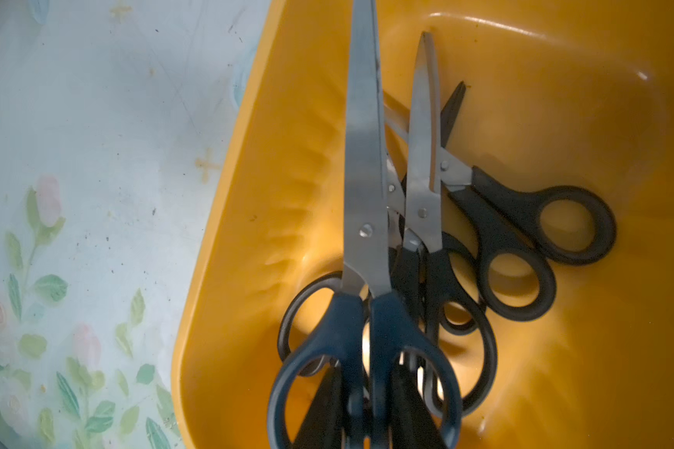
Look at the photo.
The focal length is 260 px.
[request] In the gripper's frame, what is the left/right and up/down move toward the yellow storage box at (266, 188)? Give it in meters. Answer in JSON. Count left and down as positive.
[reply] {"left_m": 0.045, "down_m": -0.047}
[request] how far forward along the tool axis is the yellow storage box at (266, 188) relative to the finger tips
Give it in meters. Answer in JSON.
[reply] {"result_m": 0.056}
